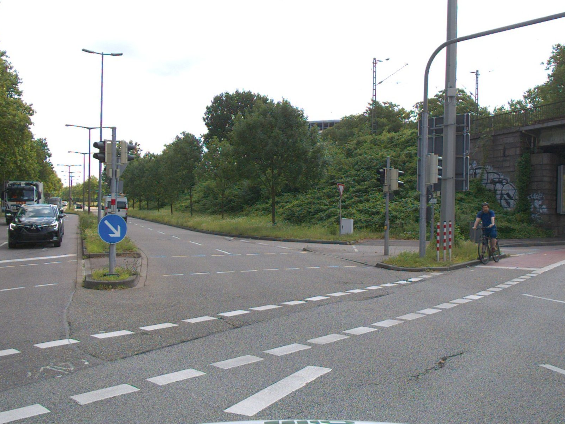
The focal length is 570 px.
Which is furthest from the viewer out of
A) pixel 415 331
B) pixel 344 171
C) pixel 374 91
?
pixel 374 91

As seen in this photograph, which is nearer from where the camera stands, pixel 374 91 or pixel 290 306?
pixel 290 306

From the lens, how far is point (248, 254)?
780 inches

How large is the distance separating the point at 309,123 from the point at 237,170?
578cm

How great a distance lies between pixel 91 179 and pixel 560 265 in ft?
191

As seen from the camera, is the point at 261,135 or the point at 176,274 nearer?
the point at 176,274

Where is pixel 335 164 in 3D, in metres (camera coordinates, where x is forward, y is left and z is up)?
(47.32, -4.38, 3.75)

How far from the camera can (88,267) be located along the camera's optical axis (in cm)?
1510

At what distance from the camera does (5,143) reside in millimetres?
46443

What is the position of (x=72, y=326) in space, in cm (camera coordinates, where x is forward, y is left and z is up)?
(756, 279, -145)

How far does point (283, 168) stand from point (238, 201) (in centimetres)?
2135

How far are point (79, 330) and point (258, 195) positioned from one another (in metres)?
48.6

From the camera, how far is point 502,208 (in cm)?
3631

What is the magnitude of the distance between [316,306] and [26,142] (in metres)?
45.4

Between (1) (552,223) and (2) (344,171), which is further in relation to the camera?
(2) (344,171)

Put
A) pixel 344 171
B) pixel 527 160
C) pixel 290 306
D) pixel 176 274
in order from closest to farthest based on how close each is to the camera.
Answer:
pixel 290 306, pixel 176 274, pixel 527 160, pixel 344 171

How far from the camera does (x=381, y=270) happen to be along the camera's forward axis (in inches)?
602

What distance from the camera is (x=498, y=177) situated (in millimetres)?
37294

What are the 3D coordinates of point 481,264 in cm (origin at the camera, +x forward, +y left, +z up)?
(1702, -593, -149)

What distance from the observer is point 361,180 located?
4222 centimetres

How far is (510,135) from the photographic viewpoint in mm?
36191

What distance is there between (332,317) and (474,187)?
32710 mm

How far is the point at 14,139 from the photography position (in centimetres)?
4575
